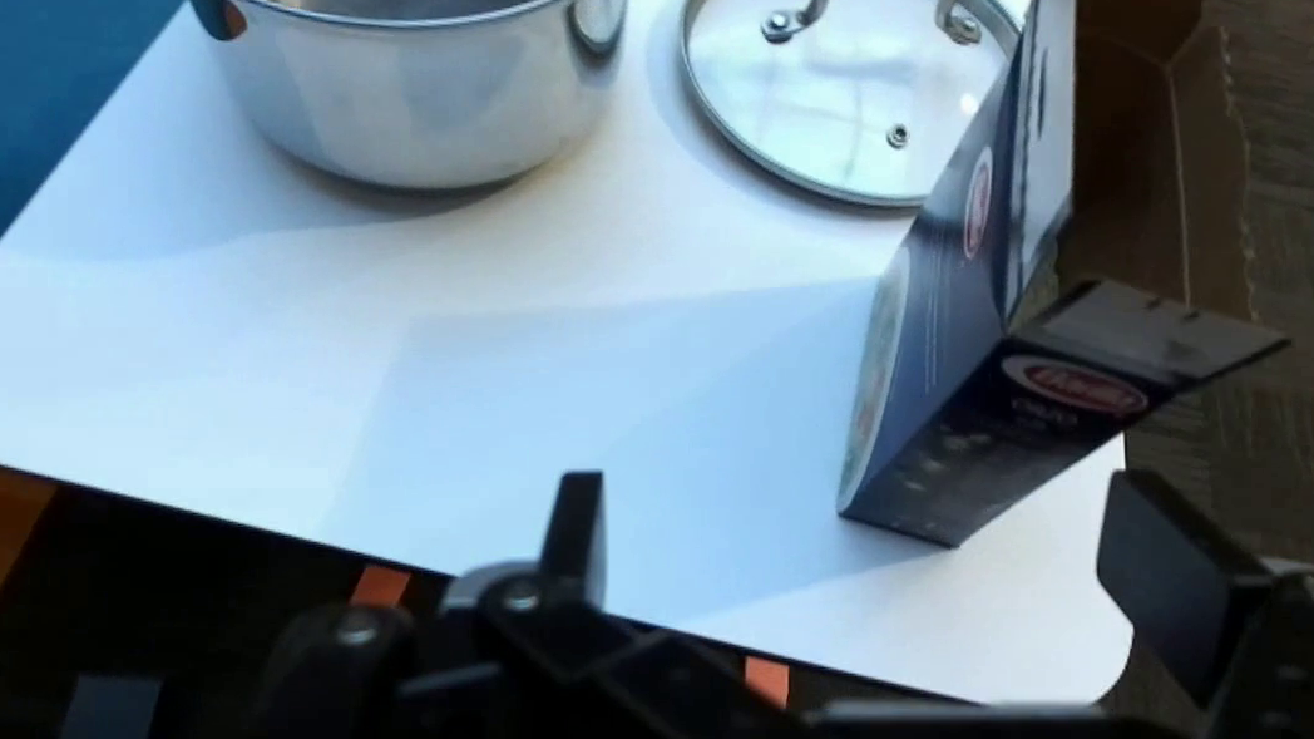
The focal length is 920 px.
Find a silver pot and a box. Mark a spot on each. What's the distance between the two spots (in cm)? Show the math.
Silver pot: at (421, 57), depth ≈ 29.2 cm
Box: at (1017, 368), depth ≈ 21.3 cm
Difference in the image plane ≈ 18.9 cm
Depth difference = 29.2 - 21.3 = 7.9 cm
Total distance = sqrt(difference in the image plane^2 + depth difference^2) = sqrt(18.9^2 + 7.9^2) = 20.5 cm
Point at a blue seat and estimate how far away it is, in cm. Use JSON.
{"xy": [14, 29], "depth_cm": 60.6}
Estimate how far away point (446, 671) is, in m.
0.11
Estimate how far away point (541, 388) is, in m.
0.34
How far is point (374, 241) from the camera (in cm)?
35.5
